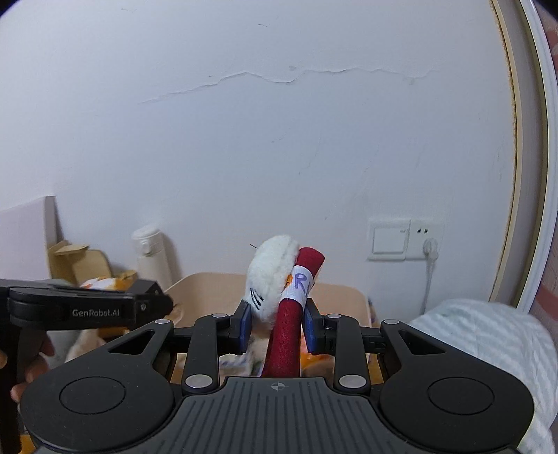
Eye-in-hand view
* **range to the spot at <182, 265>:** 55.6 cm
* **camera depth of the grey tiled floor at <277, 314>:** Not in frame
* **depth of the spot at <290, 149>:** 45.6 cm
